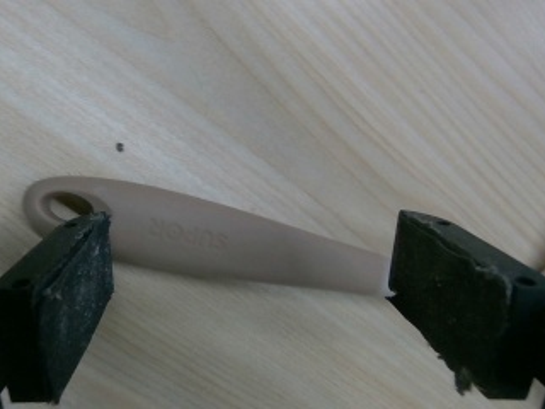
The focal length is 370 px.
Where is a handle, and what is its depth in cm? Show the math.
Pixel: (181, 234)
Edge pixels: (199, 277), (216, 204)
Apparent span = √((216 - 199)² + (277 - 204)²) = 75 px
Real span ≈ 2.5 cm
Distance = focal length × real span / apparent span = 370 × 2.5 / 75 = 12.3 cm
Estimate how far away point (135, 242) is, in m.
0.104
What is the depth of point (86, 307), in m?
0.080
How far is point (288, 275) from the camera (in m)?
0.133
